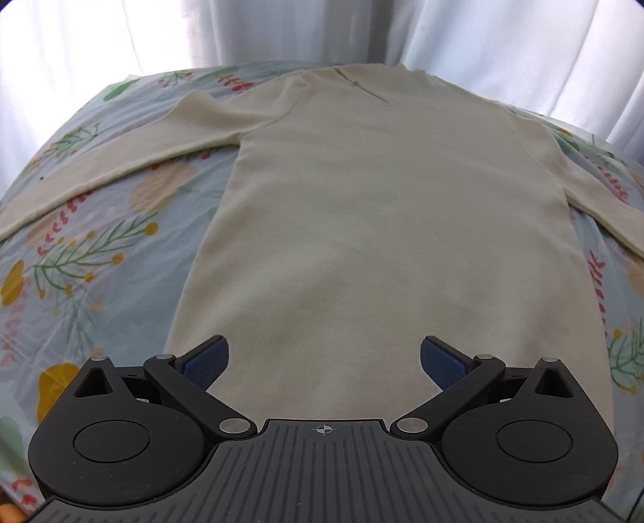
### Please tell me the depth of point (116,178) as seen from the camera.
Roughly 11.1 in.

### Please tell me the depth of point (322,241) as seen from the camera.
Roughly 9.1 in.

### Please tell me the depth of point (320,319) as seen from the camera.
Roughly 7.9 in.

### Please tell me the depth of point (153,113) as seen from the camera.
Roughly 14.0 in.

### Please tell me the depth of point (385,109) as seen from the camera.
Roughly 13.5 in.

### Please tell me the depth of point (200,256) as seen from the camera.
Roughly 8.6 in.

